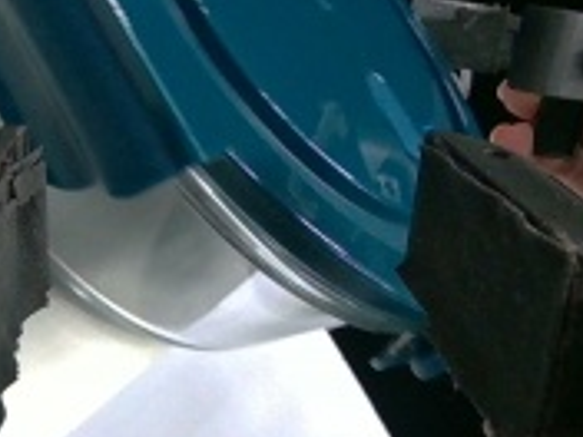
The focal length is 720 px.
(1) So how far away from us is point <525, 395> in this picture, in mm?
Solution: 86 mm
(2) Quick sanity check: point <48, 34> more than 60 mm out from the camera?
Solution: yes
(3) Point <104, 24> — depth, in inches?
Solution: 4.1 in
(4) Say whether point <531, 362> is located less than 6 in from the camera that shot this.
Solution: yes
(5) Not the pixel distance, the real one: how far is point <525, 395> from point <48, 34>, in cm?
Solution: 8.2 cm
